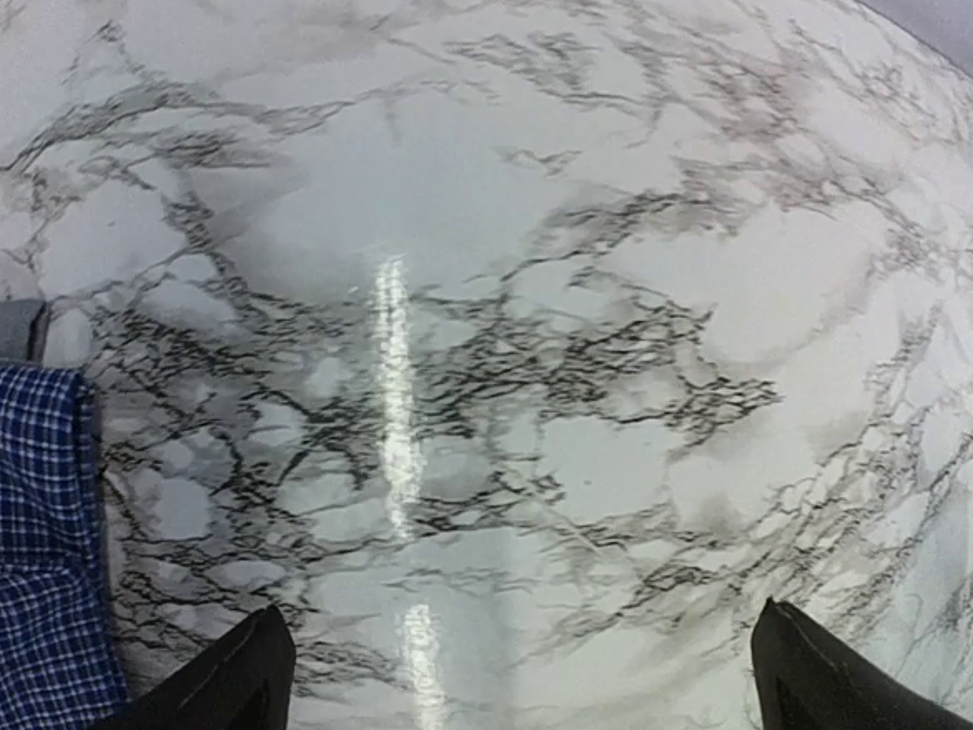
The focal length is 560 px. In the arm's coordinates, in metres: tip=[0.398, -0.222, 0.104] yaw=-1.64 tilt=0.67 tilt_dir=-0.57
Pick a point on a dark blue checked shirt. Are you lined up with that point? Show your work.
Dark blue checked shirt: at (50, 531)
Going straight down, the gripper lands at: (423, 548)
Gap right in the image ≈ -0.119 m
Gap up in the image ≈ 0.008 m
Image right, in the arm's axes = (cos(yaw), sin(yaw)) = (cos(-1.64), sin(-1.64)) = (-0.069, -0.998)
Image up, in the arm's axes = (-sin(yaw), cos(yaw)) = (0.998, -0.069)
Move = gap right × image right + gap up × image up = -0.119 × (-0.069, -0.998) + 0.008 × (0.998, -0.069) = (0.016, 0.118) m
Goal = tip + move = (0.398, -0.222) + (0.016, 0.118) = (0.414, -0.104) m
Distance to move = √(0.016² + 0.118²) = 0.119 m
Lined up (within 0.02 m)? 0.119 ≥ 0.02, so no
